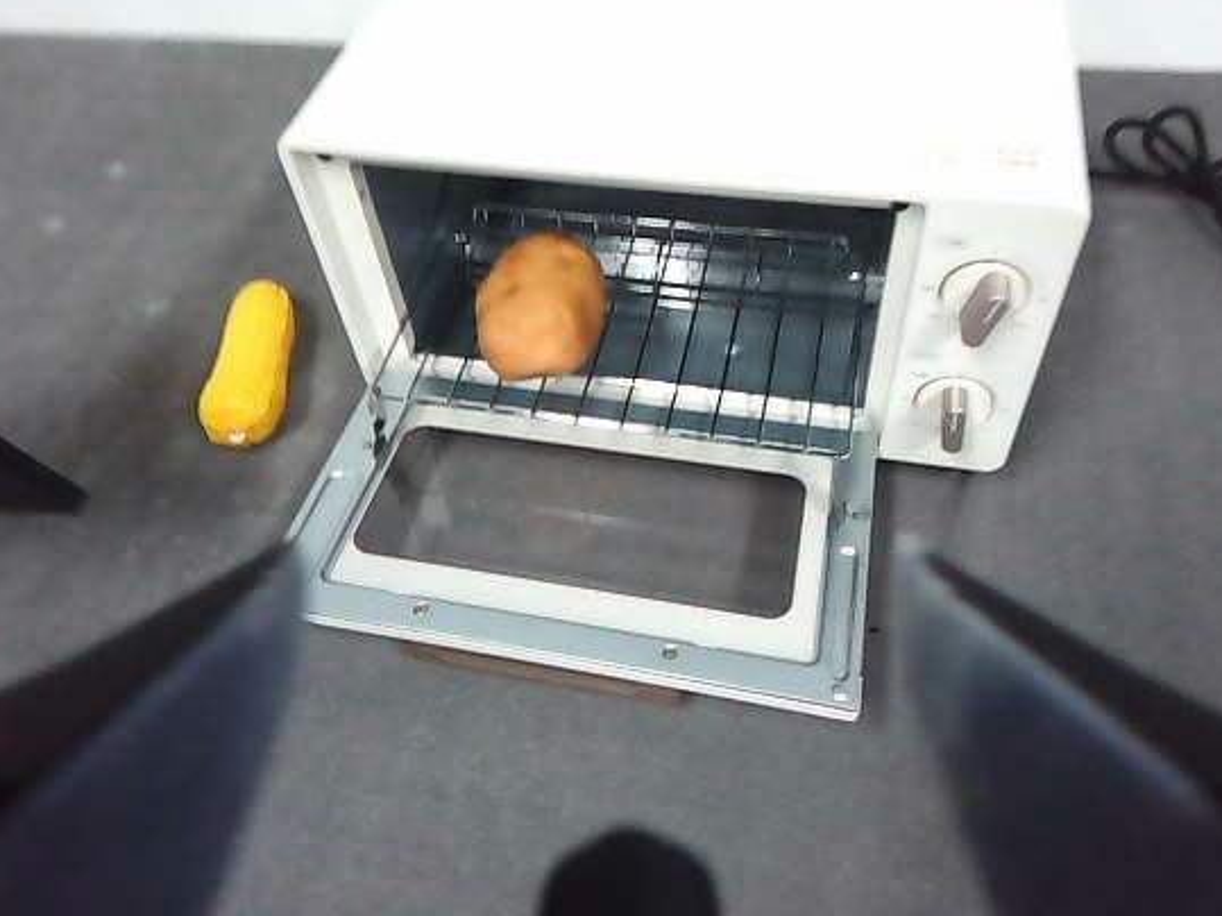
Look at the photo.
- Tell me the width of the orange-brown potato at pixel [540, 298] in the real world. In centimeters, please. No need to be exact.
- 7 centimeters
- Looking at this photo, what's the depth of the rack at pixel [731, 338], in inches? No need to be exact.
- 24 inches
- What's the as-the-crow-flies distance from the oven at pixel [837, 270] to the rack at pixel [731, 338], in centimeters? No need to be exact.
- 9 centimeters
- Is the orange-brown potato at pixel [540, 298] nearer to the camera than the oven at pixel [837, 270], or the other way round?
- the orange-brown potato
